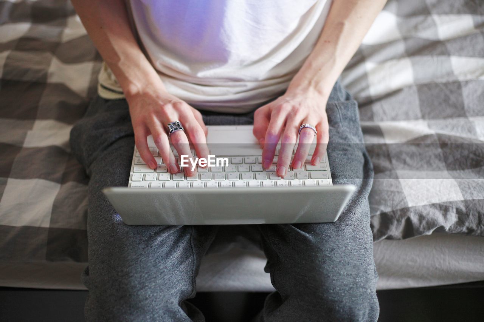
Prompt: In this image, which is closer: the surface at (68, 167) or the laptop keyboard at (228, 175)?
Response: The laptop keyboard at (228, 175).

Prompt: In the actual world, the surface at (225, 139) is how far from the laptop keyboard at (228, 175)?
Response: 7.1 cm.

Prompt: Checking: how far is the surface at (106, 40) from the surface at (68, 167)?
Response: 21.6 cm.

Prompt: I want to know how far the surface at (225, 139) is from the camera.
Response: 72.7 cm.

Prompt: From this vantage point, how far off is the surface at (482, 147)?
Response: 82.0 cm.

